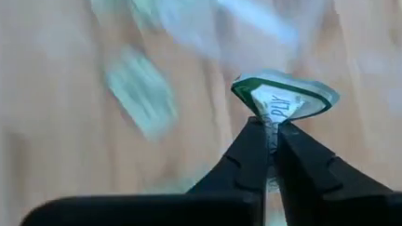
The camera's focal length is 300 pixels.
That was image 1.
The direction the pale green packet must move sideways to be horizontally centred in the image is right.
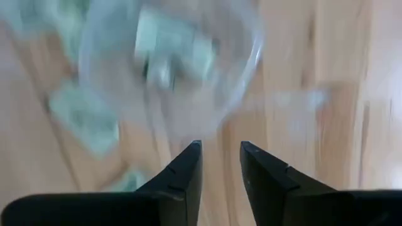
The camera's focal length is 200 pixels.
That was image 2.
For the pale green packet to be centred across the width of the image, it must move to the right.
